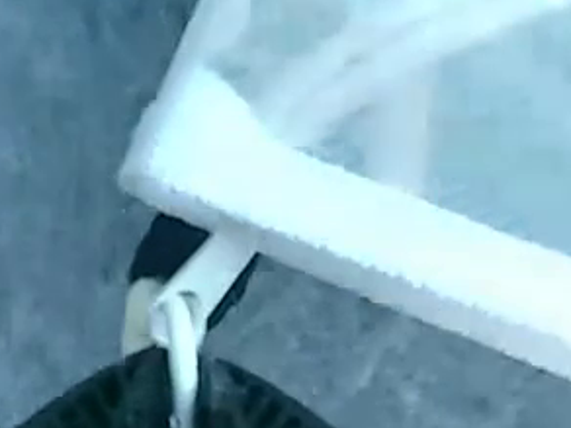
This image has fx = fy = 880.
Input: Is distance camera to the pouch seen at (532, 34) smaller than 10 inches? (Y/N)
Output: Y
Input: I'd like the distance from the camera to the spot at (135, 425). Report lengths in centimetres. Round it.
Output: 11 centimetres
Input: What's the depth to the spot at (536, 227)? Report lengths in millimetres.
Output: 173 millimetres
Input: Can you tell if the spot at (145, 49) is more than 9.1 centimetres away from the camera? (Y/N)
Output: Y
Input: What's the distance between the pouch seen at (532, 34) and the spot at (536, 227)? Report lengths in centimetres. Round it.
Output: 4 centimetres
